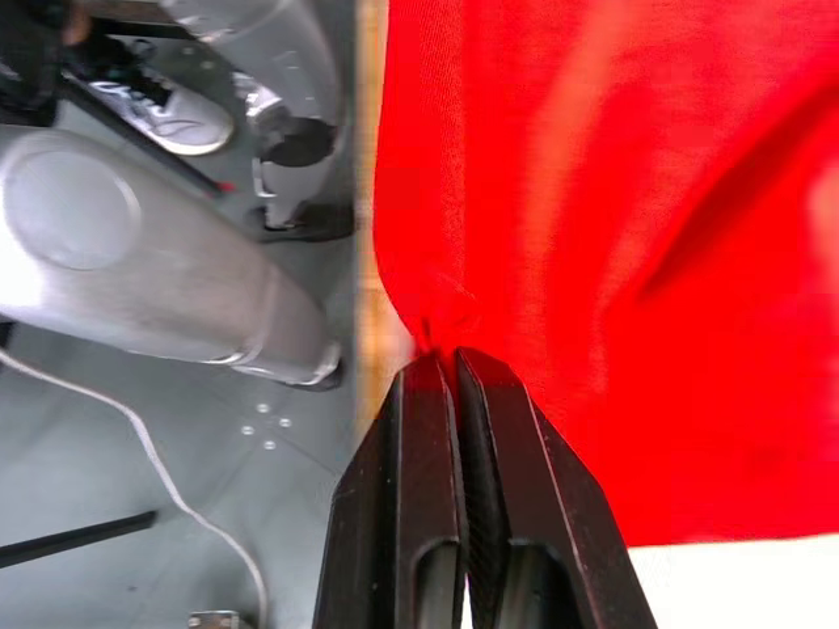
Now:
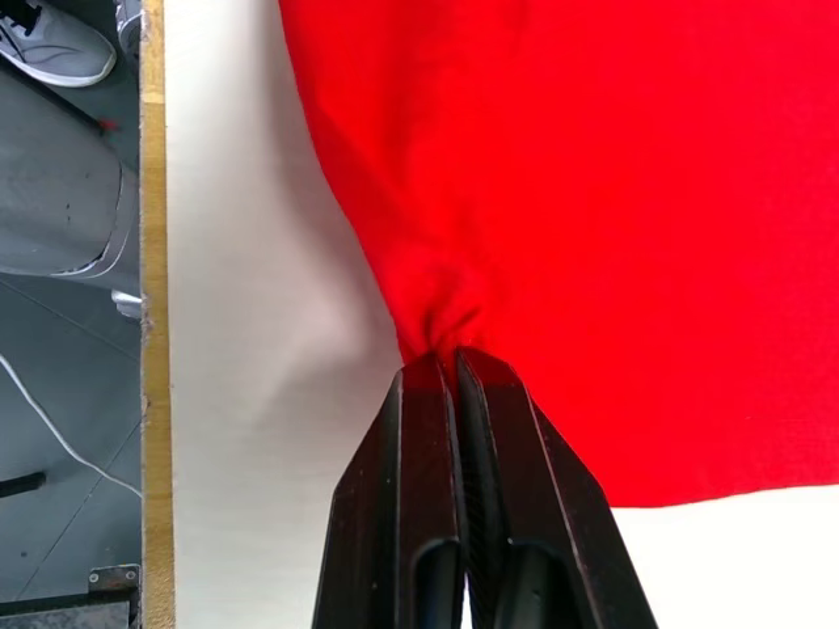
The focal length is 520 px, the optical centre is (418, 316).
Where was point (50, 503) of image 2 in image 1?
[156, 542]
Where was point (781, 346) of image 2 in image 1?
out of view
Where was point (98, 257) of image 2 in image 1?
[242, 348]
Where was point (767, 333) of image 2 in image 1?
out of view
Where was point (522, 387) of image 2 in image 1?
on the gripper
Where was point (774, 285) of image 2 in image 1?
out of view
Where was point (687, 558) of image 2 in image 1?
out of view
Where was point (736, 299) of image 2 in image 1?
out of view
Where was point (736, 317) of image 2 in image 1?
out of view
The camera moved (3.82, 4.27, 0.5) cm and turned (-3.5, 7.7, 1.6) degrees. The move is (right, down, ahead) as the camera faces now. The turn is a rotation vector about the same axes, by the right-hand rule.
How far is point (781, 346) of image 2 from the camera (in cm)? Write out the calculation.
Same point in image 1: out of view, so can't triangulate
Estimated depth ≈ 12.7 cm
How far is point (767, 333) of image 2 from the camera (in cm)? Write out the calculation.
Same point in image 1: out of view, so can't triangulate
Estimated depth ≈ 12.7 cm
